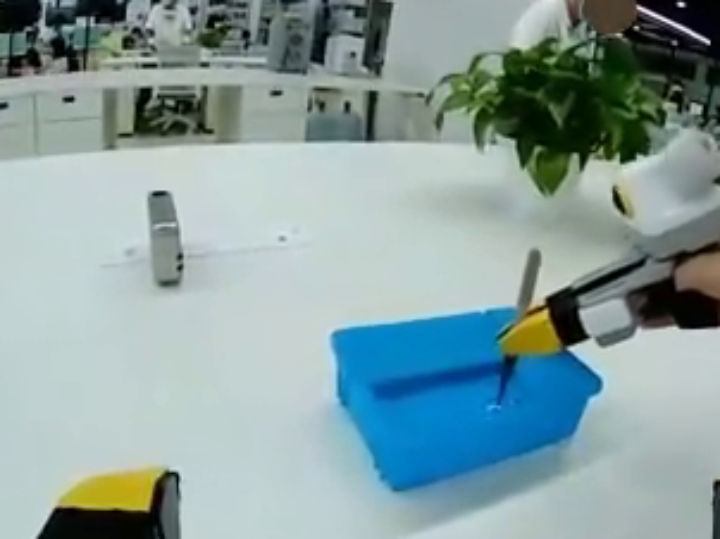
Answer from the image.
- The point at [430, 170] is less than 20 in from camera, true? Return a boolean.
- False
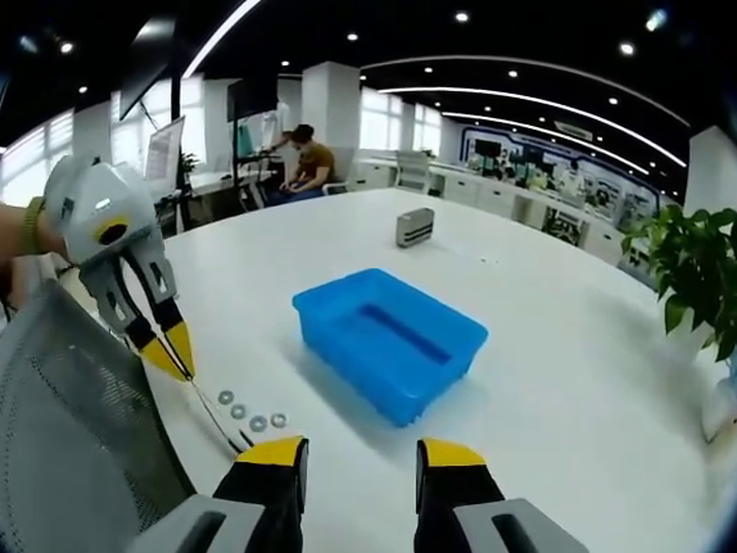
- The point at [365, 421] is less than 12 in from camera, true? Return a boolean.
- True
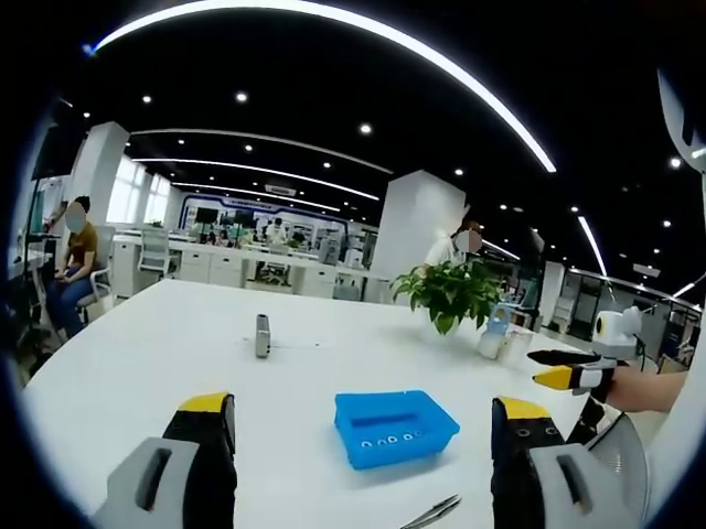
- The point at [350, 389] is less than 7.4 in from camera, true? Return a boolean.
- False
